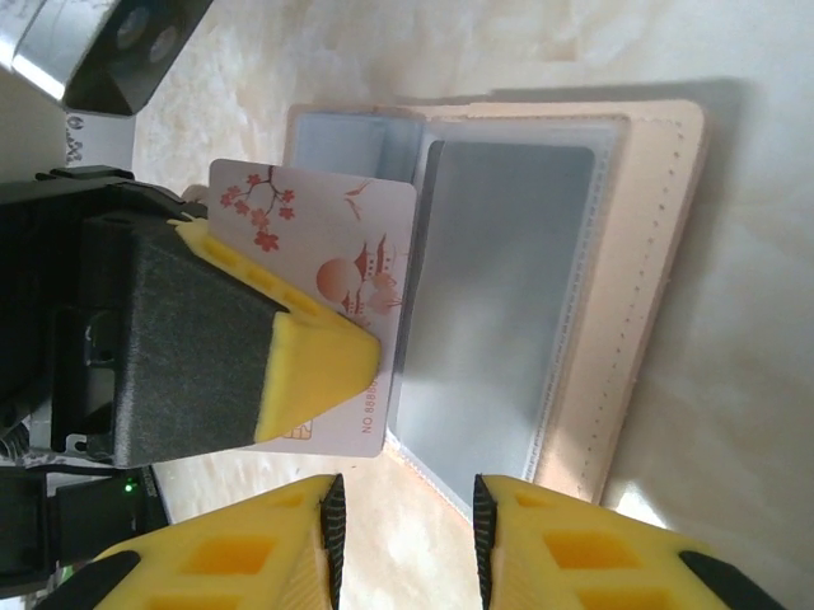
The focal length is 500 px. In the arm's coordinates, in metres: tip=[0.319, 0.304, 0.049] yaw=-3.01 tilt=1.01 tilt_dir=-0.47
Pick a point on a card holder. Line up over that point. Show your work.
Card holder: at (649, 280)
Spot straight below the gripper: (520, 471)
Error right in the image ≈ 0.030 m
Error up in the image ≈ 0.040 m
Image right, in the arm's axes = (cos(yaw), sin(yaw)) = (cos(-3.01), sin(-3.01)) = (-0.991, -0.131)
Image up, in the arm's axes = (-sin(yaw), cos(yaw)) = (0.131, -0.991)
Move = error right * image right + error up * image up = 0.030 * (-0.991, -0.131) + 0.040 * (0.131, -0.991) = (-0.024, -0.044) m
Goal = tip + move = (0.319, 0.304) + (-0.024, -0.044) = (0.295, 0.260) m
Distance to move = sqrt((-0.024)^2 + (-0.044)^2) = 0.050 m
Lined up before the move (within 0.02 m)? 0.050 >= 0.02, so no
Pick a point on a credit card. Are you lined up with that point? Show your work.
Credit card: at (346, 261)
Spot straight below the gripper: (520, 471)
Error right in the image ≈ -0.043 m
Error up in the image ≈ 0.051 m
Image right, in the arm's axes = (cos(yaw), sin(yaw)) = (cos(-3.01), sin(-3.01)) = (-0.991, -0.131)
Image up, in the arm's axes = (-sin(yaw), cos(yaw)) = (0.131, -0.991)
Move = error right * image right + error up * image up = -0.043 * (-0.991, -0.131) + 0.051 * (0.131, -0.991) = (0.049, -0.045) m
Goal = tip + move = (0.319, 0.304) + (0.049, -0.045) = (0.368, 0.259) m
Distance to move = sqrt(0.049^2 + (-0.045)^2) = 0.067 m
Lined up (within 0.02 m)? 0.067 >= 0.02, so no
